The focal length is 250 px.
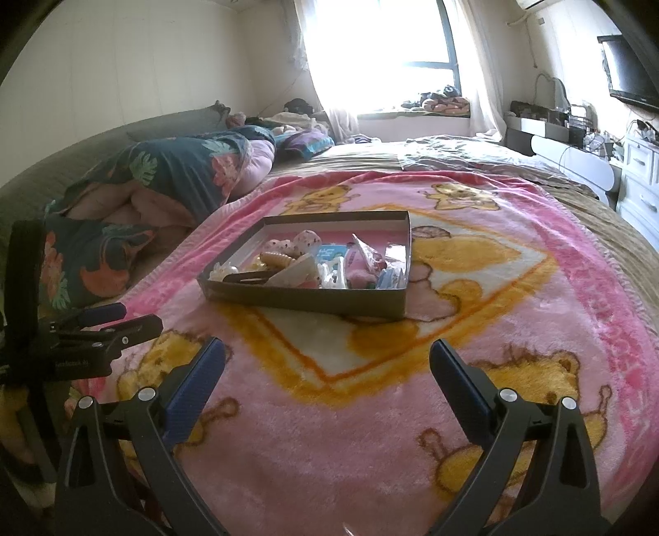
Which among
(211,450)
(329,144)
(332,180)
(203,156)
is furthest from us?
(329,144)

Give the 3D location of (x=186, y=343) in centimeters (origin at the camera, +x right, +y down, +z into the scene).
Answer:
(-18.3, 9.4, 28.3)

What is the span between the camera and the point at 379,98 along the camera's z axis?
8.236ft

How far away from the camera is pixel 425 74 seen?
7.580 ft

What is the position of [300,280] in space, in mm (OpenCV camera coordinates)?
(-33, 12, 316)

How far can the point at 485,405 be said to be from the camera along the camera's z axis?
0.202 ft

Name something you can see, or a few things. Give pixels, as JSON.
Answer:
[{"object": "bright window", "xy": [387, 50]}]

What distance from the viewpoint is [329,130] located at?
2422mm

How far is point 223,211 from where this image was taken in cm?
66.3

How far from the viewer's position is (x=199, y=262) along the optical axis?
1.638ft

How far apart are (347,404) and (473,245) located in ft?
1.081

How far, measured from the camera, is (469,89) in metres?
1.979

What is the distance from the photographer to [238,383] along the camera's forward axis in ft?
0.732

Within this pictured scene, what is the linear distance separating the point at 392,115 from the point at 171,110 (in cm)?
226.4

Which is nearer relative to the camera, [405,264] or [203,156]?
[405,264]

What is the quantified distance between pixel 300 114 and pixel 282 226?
2.489m

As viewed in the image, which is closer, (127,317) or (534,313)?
(534,313)

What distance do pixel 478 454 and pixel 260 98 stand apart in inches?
132.85
